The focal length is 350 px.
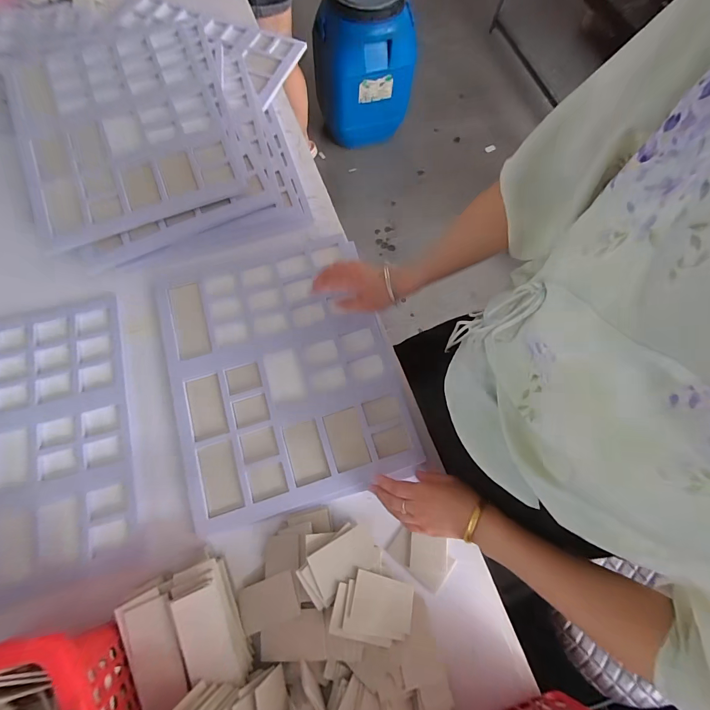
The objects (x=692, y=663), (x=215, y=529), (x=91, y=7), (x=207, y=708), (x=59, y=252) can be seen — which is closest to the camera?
(x=692, y=663)

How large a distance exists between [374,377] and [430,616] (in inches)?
13.31

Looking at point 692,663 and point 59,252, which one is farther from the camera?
point 59,252

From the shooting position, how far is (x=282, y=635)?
44.8 cm

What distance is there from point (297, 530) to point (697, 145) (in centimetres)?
54.7

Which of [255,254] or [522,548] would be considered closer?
[522,548]

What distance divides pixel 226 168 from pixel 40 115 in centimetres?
37.0

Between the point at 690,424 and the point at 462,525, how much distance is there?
0.303 metres

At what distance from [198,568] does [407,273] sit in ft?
1.594

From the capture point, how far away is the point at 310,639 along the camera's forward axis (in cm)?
43.6

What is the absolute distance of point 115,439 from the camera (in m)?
0.540

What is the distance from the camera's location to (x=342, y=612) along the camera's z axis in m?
0.433

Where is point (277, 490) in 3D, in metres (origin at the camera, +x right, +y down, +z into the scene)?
(-0.115, 0.201, 0.515)

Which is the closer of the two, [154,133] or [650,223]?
[650,223]

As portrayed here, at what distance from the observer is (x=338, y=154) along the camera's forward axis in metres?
1.613

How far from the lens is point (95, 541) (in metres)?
0.499

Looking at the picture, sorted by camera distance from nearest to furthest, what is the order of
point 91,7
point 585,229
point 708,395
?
point 708,395, point 585,229, point 91,7

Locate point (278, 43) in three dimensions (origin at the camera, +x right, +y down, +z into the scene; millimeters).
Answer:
(-175, -711, 787)

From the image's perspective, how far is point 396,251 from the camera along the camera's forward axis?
4.874 ft

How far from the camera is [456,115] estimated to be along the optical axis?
177.3 centimetres

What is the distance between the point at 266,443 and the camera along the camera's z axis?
53.2 cm

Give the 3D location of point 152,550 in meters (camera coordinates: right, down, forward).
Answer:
(-0.290, 0.280, 0.501)

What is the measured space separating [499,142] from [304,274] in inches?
65.02
